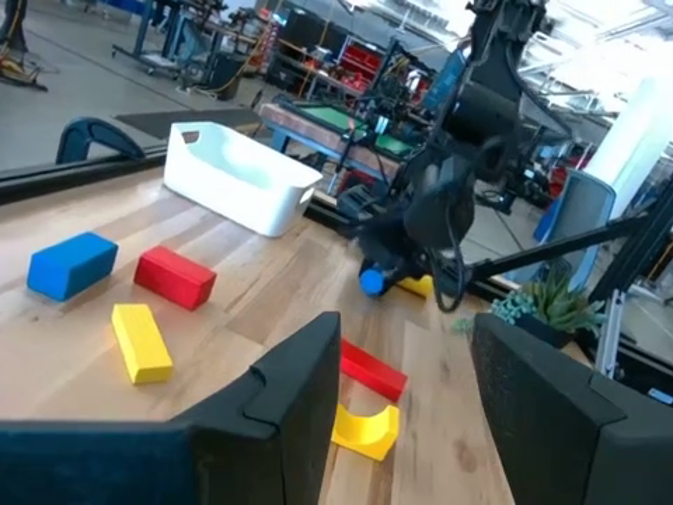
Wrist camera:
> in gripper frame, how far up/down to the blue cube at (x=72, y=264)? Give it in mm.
66 mm down
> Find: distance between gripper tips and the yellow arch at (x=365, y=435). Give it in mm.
261 mm
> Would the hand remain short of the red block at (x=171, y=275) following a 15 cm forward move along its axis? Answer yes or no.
yes
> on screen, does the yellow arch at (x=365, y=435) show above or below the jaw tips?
below
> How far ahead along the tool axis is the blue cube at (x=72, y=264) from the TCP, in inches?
8.7 in
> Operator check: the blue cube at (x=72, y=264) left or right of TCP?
left
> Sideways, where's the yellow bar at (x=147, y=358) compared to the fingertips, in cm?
16.7 cm to the left
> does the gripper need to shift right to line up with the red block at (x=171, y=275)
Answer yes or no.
no
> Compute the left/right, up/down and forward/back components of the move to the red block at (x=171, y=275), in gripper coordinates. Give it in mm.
187 mm to the left, 94 mm down, 268 mm forward
